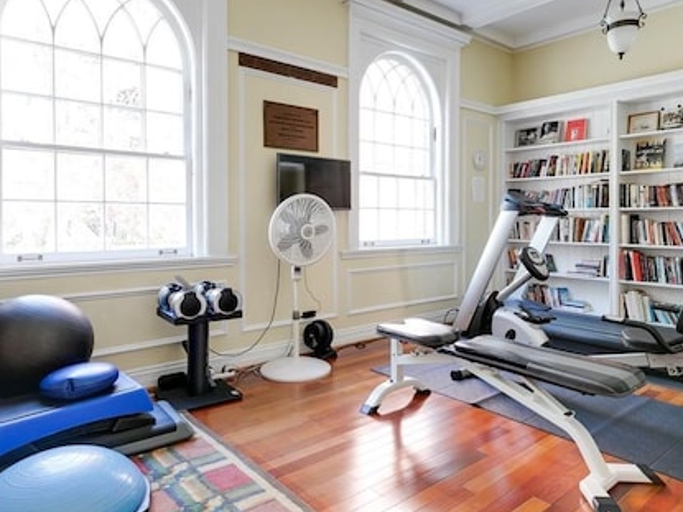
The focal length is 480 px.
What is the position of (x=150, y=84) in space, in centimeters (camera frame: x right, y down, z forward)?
(-128, -116, 319)

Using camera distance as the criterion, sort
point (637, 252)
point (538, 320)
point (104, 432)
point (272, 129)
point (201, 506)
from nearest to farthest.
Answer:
point (201, 506)
point (104, 432)
point (538, 320)
point (272, 129)
point (637, 252)

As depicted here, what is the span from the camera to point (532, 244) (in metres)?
3.04

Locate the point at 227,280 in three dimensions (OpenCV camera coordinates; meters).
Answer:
(-0.81, 0.17, 3.51)

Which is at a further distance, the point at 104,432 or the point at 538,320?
the point at 538,320

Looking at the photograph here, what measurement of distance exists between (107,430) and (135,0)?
262 centimetres

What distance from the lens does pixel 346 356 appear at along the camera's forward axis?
390cm

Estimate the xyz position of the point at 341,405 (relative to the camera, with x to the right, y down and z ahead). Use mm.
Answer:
(5, 873, 2902)

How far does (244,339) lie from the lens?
359cm

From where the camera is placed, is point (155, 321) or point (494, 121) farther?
point (494, 121)

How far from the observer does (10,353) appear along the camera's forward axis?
7.54ft

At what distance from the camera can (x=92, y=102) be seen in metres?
2.98

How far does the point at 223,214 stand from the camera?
3.42 metres

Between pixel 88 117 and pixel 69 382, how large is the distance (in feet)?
5.41

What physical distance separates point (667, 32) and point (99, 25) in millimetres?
4766

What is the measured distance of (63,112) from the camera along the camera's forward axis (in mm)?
2884

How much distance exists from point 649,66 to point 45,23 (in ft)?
16.3

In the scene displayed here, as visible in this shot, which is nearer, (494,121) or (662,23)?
(662,23)

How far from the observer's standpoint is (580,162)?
15.3ft

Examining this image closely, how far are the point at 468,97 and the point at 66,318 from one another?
14.1 feet

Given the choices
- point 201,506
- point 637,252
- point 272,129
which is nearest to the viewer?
point 201,506

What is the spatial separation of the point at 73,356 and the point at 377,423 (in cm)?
159

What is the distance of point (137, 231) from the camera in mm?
3212
